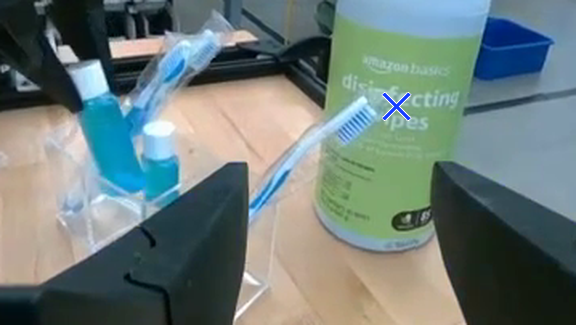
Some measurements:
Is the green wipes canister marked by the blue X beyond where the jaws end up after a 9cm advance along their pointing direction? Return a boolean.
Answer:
True
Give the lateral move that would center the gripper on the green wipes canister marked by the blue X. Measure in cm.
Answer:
right 6.1
